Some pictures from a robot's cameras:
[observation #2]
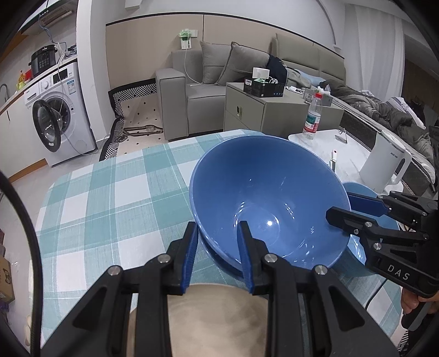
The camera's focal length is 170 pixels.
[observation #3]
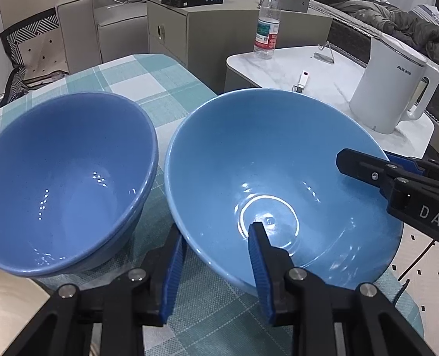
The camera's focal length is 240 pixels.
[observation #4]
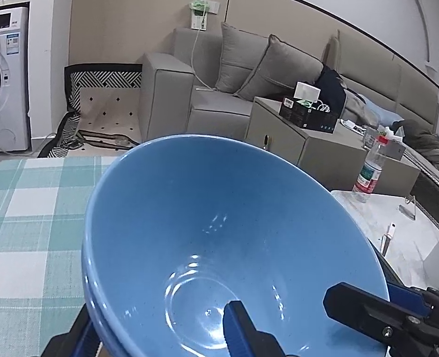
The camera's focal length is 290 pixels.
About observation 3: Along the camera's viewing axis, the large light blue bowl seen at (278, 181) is 22 centimetres out.
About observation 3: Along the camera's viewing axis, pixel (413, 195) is 8 centimetres out.
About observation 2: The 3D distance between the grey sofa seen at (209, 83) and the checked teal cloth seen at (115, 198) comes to 153 centimetres.
